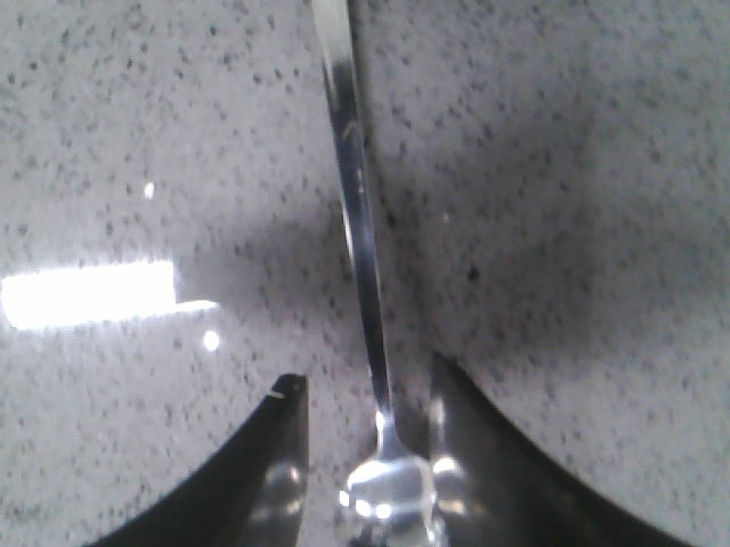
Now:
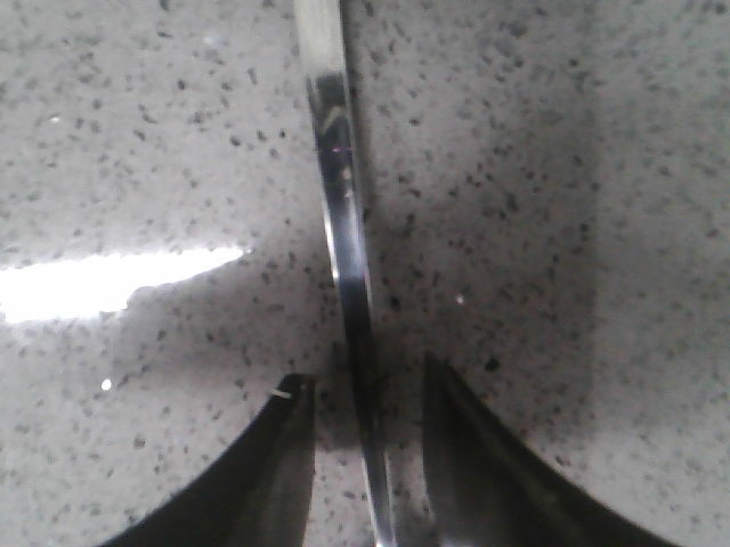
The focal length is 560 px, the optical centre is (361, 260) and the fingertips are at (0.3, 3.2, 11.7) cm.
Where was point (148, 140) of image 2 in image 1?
[186, 78]
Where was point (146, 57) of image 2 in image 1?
[184, 7]
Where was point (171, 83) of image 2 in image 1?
[204, 29]
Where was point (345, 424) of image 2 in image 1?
[351, 329]
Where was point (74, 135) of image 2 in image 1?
[125, 74]
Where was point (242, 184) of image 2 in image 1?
[263, 115]
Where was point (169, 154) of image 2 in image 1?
[203, 90]
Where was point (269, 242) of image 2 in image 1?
[286, 167]
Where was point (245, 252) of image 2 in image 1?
[266, 175]
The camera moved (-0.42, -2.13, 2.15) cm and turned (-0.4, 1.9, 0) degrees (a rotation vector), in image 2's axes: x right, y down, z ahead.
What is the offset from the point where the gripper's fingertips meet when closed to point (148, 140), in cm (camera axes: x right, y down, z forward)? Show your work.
Match in image 1: (186, 78)
Lens distortion: small
Corrected for the turn = (186, 78) rotated by (0.4, -1.9, 0) degrees = (165, 72)
Disparity in y = 72 - 140 = -68 px
Pixels from centre = 72 - 260 = -188 px
Depth = (focal length · move down - pixels from centre · move ahead) / disparity = (560 · (-2.13) - (-188) · 2.15) / (-68) = (-1192.8 - (-404.2)) / (-68) = -788.6 / (-68) = 11.6 cm
Right of the camera = (x - centre x) · depth / focal length = (148 - 361) · 11.6 / 560 = -4.4 cm
Down from the camera = (y - centre y) · depth / focal length = (140 - 260) · 11.6 / 560 = -2.5 cm
Offset = (right, down, depth) - fingertips = (-4.4, -2.5, 11.6) - (0.3, 3.2, 11.7) = (-4.7, -5.7, -0.1) cm
Would the fingertips close on that exact spot? no
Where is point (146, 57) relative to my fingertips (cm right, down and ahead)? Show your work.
Match in image 1: (184, 7)
Lens distortion: small
Corrected for the turn = (184, 7) rotated by (0.4, -1.9, 0) degrees = (163, -1)
Disparity in y = -1 - 57 = -58 px
Pixels from centre = -1 - 260 = -261 px
Depth = (focal length · move down - pixels from centre · move ahead) / disparity = (560 · (-2.13) - (-261) · 2.15) / (-58) = (-1192.8 - (-561.15)) / (-58) = -631.65 / (-58) = 10.9 cm
Right of the camera = (x - centre x) · depth / focal length = (146 - 361) · 10.9 / 560 = -4.2 cm
Down from the camera = (y - centre y) · depth / focal length = (57 - 260) · 10.9 / 560 = -4.0 cm
Offset = (right, down, depth) - fingertips = (-4.2, -4.0, 10.9) - (0.3, 3.2, 11.7) = (-4.5, -7.2, -0.8) cm
Would the fingertips close on that exact spot? no
